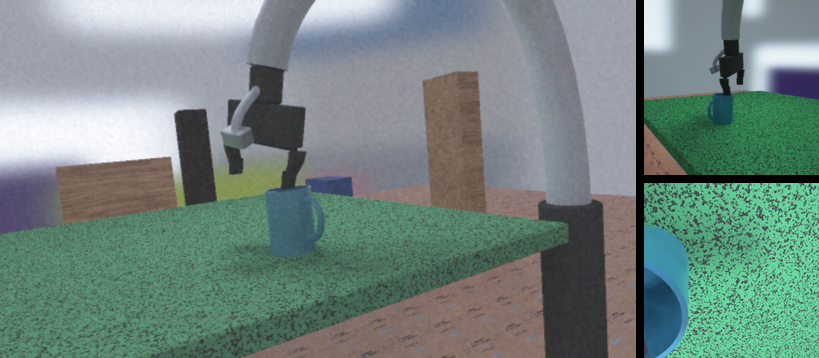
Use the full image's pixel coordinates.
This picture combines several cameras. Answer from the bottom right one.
| measured depth of the mug near x=646, y=287 (centimetres) | 16 |
| lateral correction for the mug near x=646, y=287 (centimetres; positive means right) | -9 |
